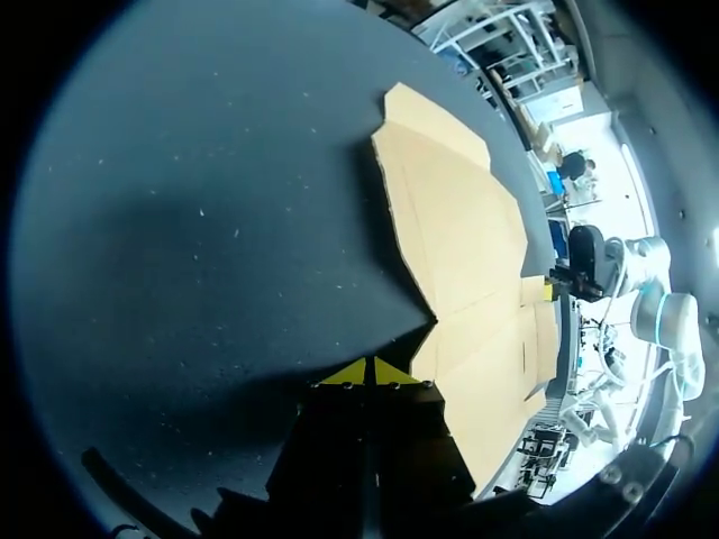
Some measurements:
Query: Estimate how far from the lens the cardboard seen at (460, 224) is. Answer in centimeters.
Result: 16 cm.
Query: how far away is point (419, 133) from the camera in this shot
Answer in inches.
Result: 6 in.
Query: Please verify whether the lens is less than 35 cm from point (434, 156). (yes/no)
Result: Yes.
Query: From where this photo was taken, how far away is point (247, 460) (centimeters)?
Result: 6 cm.
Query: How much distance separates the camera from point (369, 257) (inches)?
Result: 4 in.
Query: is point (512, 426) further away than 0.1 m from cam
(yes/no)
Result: Yes.
